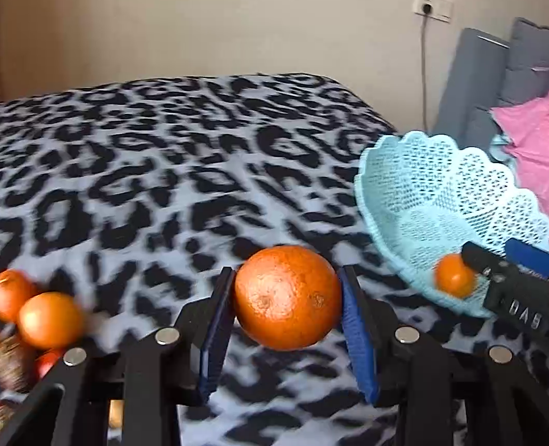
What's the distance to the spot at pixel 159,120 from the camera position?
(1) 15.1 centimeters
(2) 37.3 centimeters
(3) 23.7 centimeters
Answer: 2
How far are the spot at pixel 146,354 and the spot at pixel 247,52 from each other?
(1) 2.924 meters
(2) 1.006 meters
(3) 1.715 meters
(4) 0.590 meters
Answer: 2
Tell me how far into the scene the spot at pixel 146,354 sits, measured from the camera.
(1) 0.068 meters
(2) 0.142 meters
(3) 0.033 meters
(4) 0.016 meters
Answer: 1
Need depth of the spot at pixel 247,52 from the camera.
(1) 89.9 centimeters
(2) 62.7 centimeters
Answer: 1
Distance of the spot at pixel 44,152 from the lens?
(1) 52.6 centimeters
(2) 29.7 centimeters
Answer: 2
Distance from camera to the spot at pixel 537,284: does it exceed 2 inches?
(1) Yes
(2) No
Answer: 1
